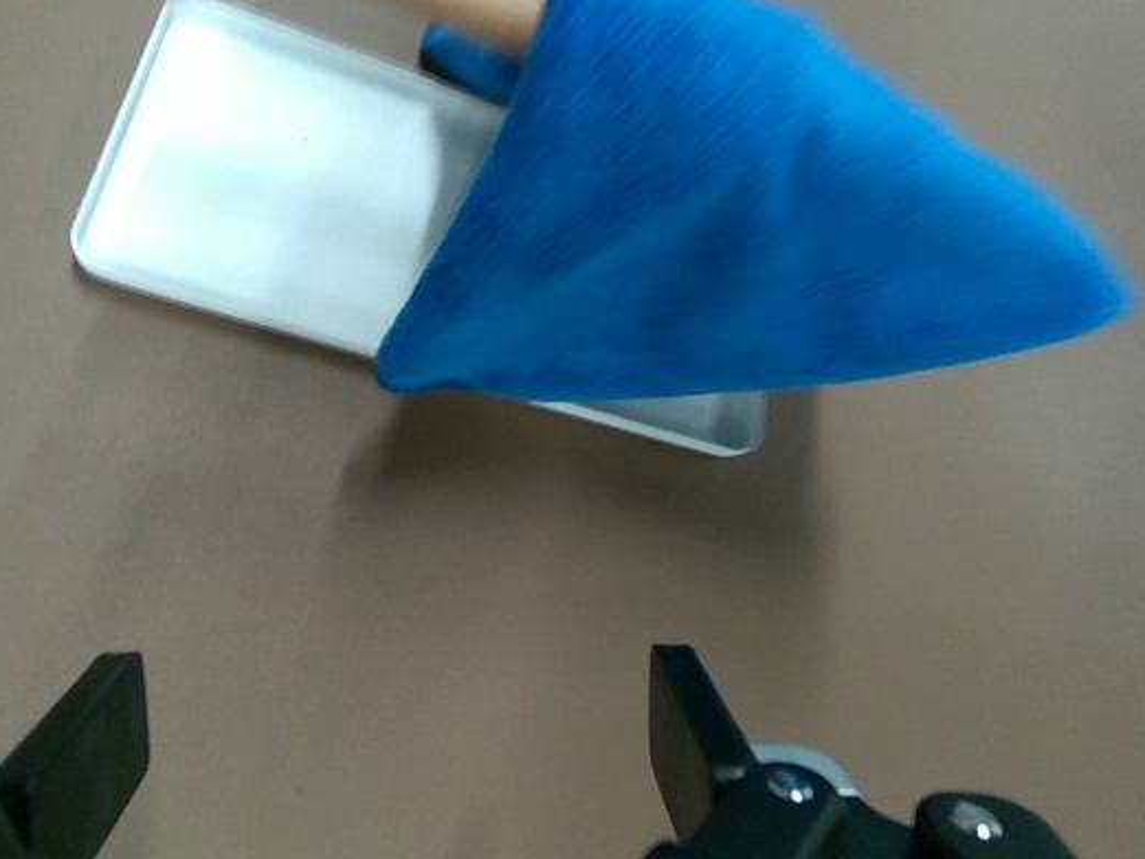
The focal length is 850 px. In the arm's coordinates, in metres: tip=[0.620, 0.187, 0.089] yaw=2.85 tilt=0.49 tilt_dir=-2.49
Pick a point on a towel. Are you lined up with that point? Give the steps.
Towel: pixel (708, 207)
Where the gripper would land: (329, 649)
Error right in the image ≈ 0.062 m
Error up in the image ≈ 0.093 m
Image right, in the arm's axes = (cos(yaw), sin(yaw)) = (cos(2.85), sin(2.85)) = (-0.958, 0.287)
Image up, in the arm's axes = (-sin(yaw), cos(yaw)) = (-0.287, -0.958)
Move = error right · image right + error up · image up = 0.062 · (-0.958, 0.287) + 0.093 · (-0.287, -0.958) = (-0.086, -0.071) m
New position = tip + move = (0.620, 0.187) + (-0.086, -0.071) = (0.534, 0.116) m
Length of the move = √((-0.086)² + (-0.071)²) = 0.112 m
Lined up (within 0.02 m)? 0.112 ≥ 0.02, so no
